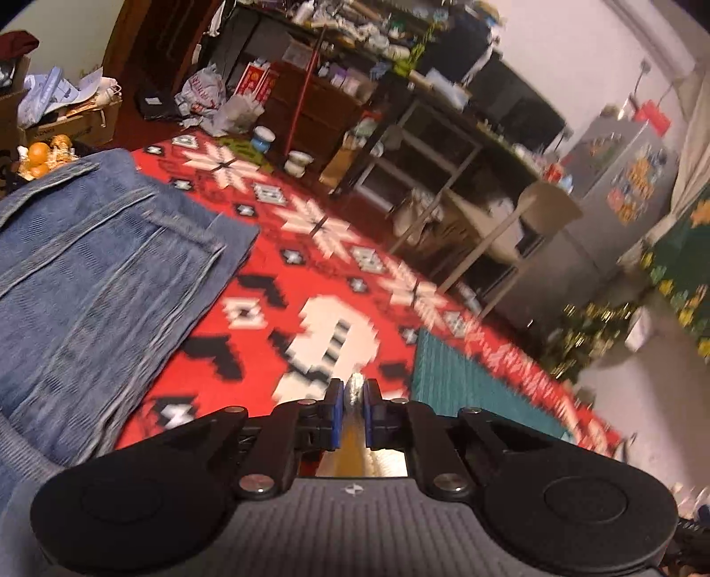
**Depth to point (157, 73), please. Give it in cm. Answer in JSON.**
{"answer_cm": 147.0}

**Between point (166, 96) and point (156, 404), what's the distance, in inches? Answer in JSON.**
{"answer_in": 81.7}

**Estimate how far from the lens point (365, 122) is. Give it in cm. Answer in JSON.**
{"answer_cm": 156.5}

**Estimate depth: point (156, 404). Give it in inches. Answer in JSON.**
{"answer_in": 5.8}

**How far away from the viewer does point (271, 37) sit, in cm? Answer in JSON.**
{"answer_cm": 156.1}

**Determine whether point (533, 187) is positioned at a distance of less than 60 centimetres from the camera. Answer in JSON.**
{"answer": false}

